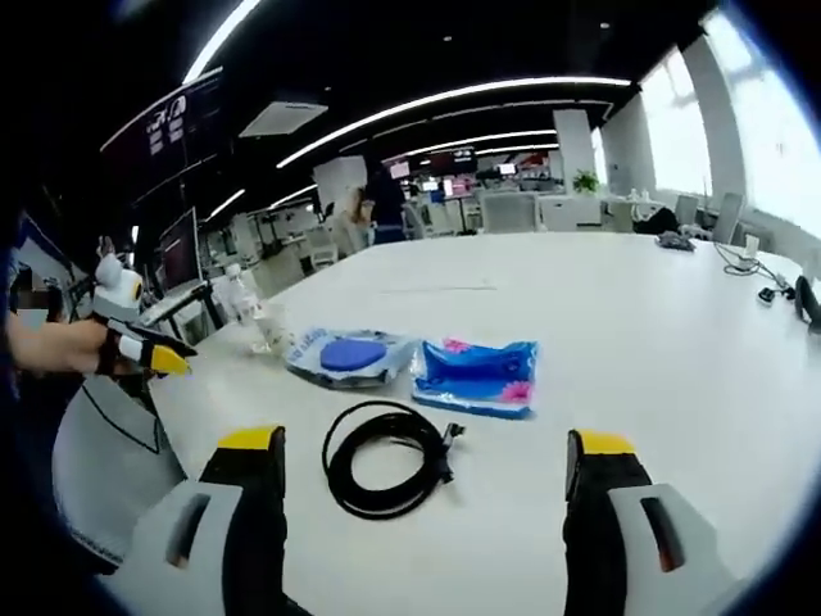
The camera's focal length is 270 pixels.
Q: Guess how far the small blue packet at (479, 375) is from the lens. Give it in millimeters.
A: Measured from the camera, the small blue packet at (479, 375) is 282 millimeters away.
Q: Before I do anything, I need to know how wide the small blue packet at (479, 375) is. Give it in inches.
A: The small blue packet at (479, 375) measures 5.1 inches across.
